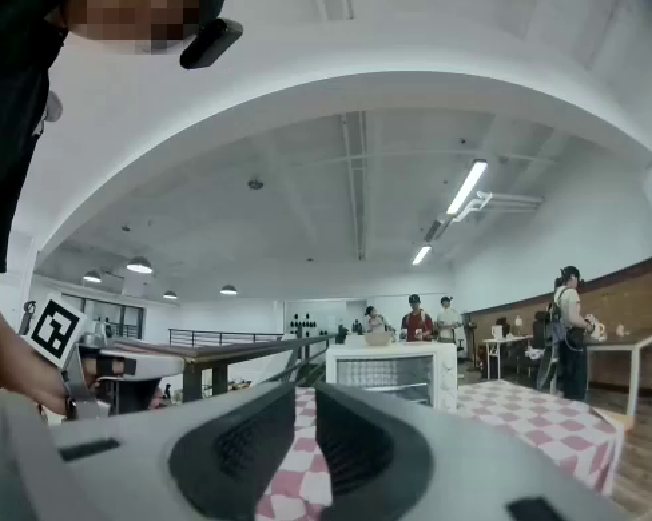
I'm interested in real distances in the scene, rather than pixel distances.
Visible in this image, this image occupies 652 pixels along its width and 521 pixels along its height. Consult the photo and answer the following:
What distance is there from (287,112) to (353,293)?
464.5 centimetres

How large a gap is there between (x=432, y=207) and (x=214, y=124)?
13.993ft

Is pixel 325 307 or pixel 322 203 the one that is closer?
pixel 322 203

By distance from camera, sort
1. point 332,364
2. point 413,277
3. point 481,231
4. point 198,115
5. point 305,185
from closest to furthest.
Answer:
point 332,364 → point 198,115 → point 305,185 → point 481,231 → point 413,277

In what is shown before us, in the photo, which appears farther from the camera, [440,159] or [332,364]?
[440,159]

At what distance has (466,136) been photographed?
2356 millimetres

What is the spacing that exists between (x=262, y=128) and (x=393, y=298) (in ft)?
16.324

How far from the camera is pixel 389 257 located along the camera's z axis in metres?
5.637

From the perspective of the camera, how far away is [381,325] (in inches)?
156.69

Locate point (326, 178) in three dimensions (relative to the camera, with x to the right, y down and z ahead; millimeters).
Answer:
(22, -1405, 3383)

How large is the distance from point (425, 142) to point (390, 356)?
307.7 cm

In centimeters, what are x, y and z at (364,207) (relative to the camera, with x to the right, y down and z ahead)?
(75.1, -104.6, 396.6)

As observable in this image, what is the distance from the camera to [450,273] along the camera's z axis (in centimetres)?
539.9

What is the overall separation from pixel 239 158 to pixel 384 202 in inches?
108.72

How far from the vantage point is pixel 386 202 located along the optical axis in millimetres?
4021

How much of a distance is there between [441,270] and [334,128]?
187.39 inches

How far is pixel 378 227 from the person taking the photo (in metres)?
4.977

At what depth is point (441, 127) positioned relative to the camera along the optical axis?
2.314 metres

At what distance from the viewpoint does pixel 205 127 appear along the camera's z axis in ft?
3.113

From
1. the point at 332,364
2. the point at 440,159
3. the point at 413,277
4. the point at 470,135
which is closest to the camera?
the point at 332,364

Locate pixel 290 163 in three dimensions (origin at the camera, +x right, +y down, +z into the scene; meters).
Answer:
(-0.533, -1.533, 3.041)

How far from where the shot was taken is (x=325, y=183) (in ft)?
11.522

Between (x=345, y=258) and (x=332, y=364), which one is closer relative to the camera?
(x=332, y=364)
